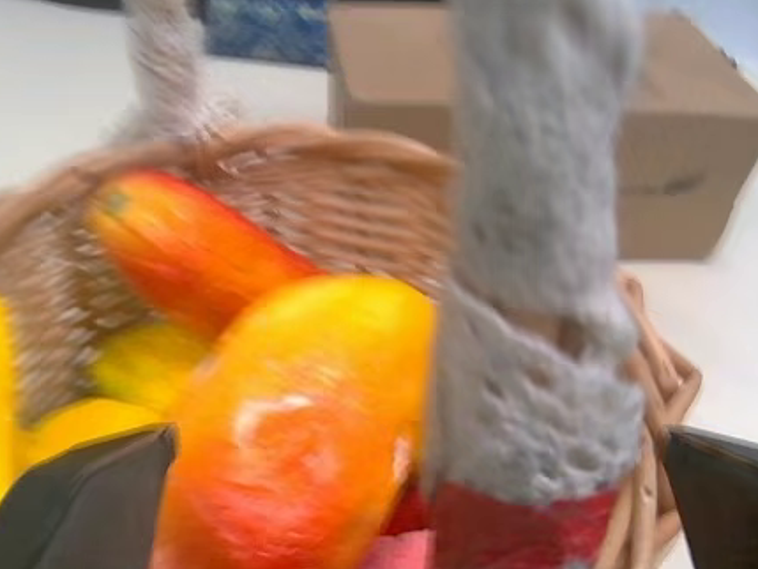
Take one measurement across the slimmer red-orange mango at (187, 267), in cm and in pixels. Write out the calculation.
True size: about 3.9 cm
Edges: (159, 309), (229, 207)
Size in pixels = sqrt((229 - 159)^2 + (309 - 207)^2) = 124 px
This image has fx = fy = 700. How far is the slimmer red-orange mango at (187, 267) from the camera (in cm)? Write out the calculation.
Distance = focal length * true size / size in pixels = 700 * 3.9 / 124 = 22.0 cm
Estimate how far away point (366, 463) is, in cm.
15.9
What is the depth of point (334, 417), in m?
0.160
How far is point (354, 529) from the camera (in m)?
0.155
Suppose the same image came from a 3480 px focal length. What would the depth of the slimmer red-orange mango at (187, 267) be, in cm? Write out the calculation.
Distance = focal length * true size / size in pixels = 3480 * 3.9 / 124 = 109.5 cm
